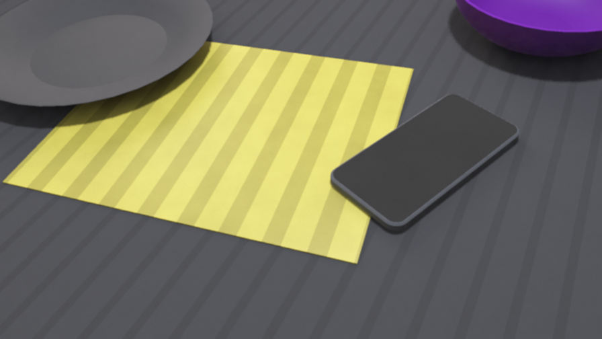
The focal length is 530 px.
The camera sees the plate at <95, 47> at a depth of 55.3 centimetres.
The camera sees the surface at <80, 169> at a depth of 42.9 centimetres.
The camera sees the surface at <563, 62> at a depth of 50.2 centimetres.
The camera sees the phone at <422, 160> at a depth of 40.5 centimetres.
